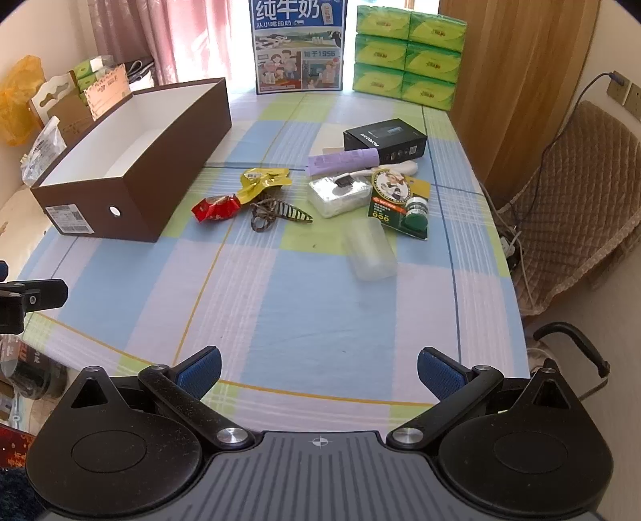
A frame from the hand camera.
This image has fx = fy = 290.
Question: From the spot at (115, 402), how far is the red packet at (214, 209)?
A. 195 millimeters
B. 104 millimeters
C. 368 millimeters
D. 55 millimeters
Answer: C.

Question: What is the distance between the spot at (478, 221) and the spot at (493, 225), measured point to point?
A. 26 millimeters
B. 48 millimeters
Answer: A.

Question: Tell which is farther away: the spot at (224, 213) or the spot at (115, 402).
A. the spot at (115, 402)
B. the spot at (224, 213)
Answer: B.

